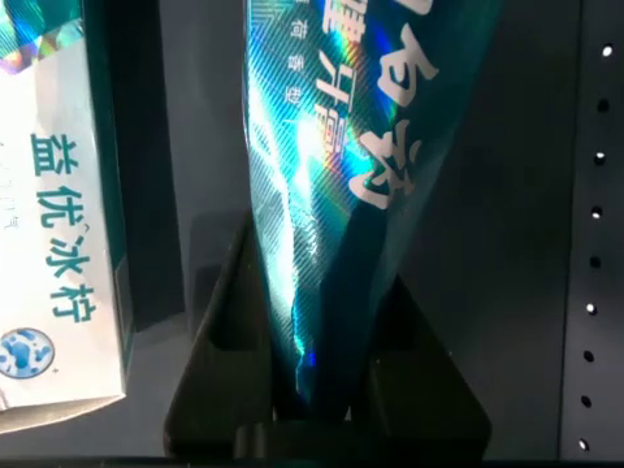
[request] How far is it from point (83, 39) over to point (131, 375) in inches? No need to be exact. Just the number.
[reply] 5
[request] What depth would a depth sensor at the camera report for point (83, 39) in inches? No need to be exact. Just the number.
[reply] 4
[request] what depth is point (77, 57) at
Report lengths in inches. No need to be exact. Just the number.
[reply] 4
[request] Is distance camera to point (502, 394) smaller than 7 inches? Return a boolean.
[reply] False
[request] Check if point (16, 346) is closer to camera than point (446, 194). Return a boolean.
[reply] True
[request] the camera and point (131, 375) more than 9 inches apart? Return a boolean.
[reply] False
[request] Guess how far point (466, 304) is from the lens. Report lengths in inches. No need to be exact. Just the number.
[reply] 8
